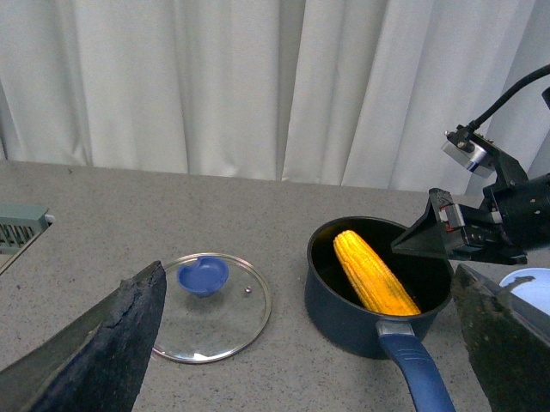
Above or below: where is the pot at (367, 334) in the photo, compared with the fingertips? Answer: below
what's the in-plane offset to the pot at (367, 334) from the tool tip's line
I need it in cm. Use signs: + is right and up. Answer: (+8.6, -22.1)
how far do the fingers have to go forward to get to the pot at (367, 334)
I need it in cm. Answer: 16.5
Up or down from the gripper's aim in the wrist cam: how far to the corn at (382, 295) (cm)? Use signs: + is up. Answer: -20.5
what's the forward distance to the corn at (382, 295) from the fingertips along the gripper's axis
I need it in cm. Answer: 20.4
